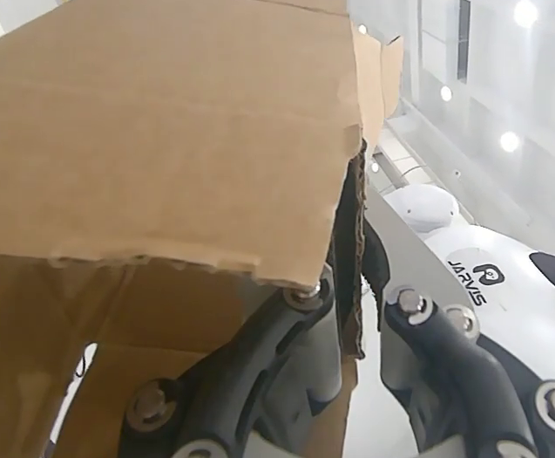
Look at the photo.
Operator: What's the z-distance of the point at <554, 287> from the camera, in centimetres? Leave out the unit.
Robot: 43.3
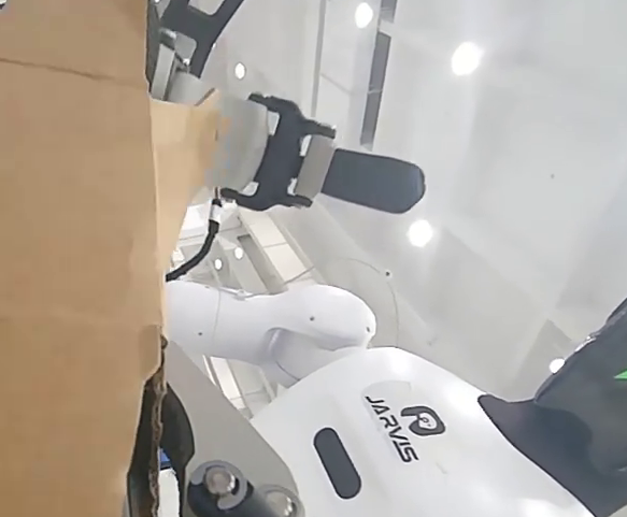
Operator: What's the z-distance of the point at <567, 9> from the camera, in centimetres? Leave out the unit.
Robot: 447.4
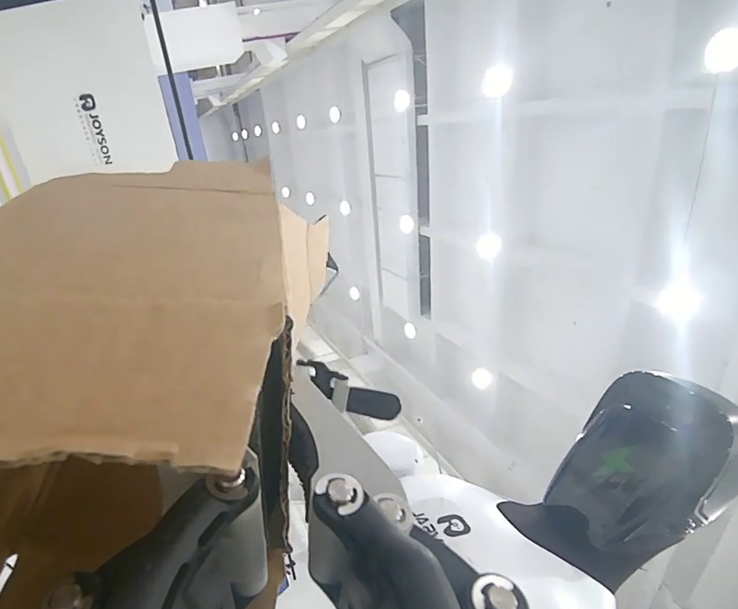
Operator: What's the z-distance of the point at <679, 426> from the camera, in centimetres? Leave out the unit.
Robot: 51.7
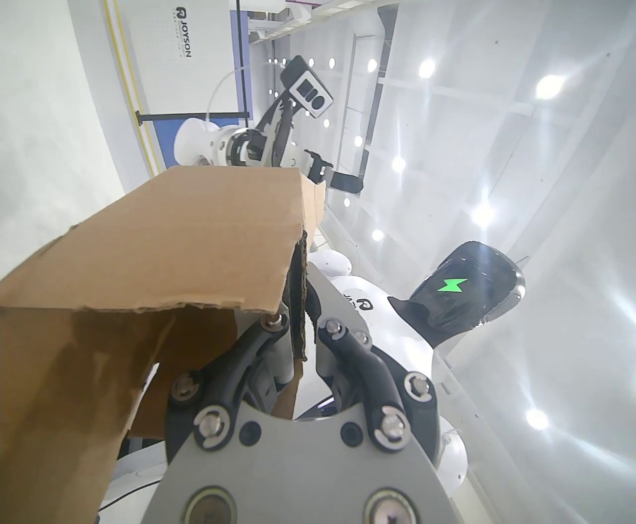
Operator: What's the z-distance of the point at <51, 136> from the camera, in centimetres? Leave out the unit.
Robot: 35.5
